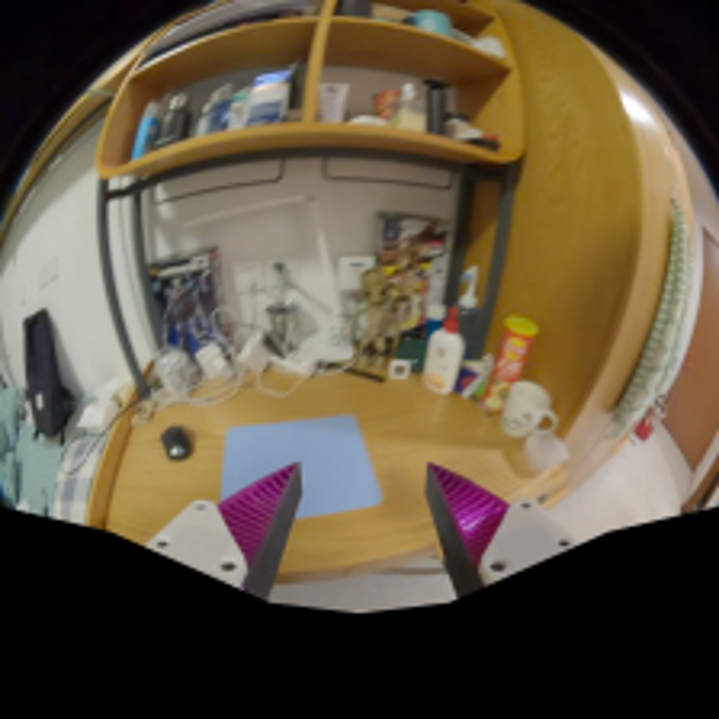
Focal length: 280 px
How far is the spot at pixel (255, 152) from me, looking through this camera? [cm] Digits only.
41.6

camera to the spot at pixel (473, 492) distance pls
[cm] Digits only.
11.2

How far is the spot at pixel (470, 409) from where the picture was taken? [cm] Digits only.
59.5

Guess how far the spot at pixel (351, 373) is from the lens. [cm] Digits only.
70.3

